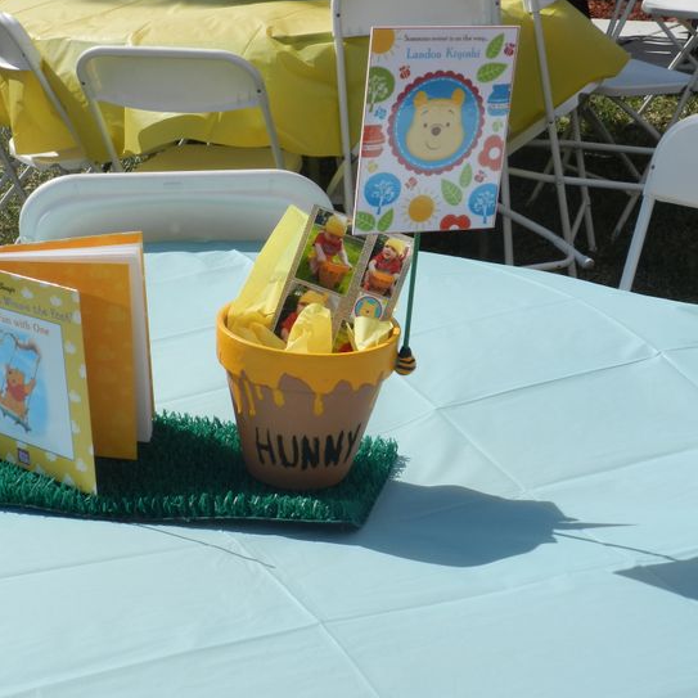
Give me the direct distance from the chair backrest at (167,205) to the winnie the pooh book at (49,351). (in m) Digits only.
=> 0.65
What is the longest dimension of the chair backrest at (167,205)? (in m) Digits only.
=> 0.36
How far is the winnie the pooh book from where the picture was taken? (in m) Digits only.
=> 1.55
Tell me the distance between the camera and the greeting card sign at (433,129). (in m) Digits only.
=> 1.53
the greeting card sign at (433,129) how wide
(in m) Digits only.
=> 0.12
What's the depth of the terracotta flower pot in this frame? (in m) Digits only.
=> 1.54
